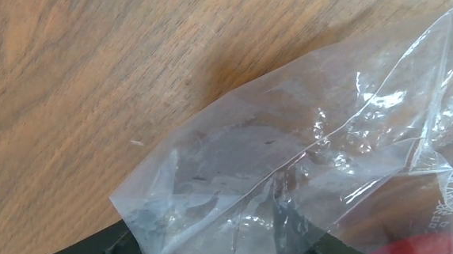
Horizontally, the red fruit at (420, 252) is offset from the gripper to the right.
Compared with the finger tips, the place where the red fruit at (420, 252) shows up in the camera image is lower.
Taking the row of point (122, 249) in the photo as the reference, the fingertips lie above it.
